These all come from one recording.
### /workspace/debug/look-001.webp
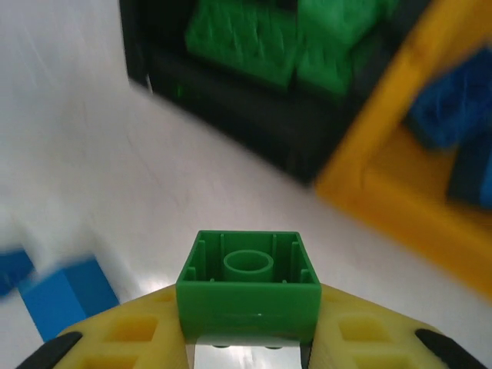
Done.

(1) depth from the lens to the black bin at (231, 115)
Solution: Around 15.1 centimetres.
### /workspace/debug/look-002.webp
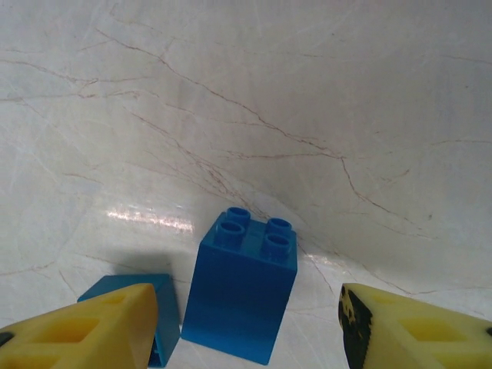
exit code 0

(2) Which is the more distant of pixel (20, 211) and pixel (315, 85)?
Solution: Pixel (20, 211).
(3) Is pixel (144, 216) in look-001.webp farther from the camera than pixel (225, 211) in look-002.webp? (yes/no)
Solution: Yes.
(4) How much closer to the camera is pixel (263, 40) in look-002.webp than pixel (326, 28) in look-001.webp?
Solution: 3.2 centimetres.
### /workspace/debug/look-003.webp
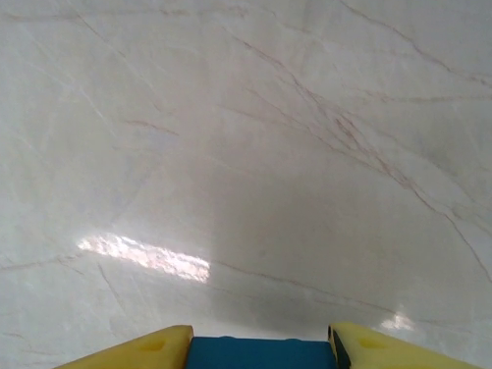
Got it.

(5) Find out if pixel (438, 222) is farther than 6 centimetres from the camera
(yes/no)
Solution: Yes.
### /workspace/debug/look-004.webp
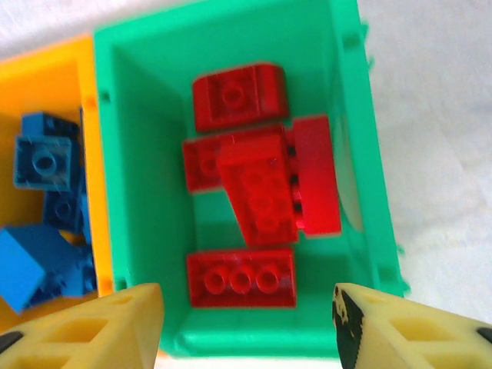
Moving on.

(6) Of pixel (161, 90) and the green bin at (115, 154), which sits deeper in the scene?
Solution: Pixel (161, 90).
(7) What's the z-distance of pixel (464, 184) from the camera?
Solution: Around 17.1 centimetres.
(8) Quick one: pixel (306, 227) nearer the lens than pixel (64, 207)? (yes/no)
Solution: Yes.
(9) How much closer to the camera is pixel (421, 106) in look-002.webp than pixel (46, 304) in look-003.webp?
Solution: 3.4 centimetres.
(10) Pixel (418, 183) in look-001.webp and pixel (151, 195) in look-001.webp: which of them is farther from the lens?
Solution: Pixel (151, 195) in look-001.webp.
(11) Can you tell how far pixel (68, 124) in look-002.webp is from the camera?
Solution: Around 12.6 centimetres.
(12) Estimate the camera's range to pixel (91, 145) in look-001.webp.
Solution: Around 20.8 centimetres.
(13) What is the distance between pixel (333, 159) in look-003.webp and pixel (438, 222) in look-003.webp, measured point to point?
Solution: Around 3.6 centimetres.
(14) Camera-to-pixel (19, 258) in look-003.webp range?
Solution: Around 13.8 centimetres.
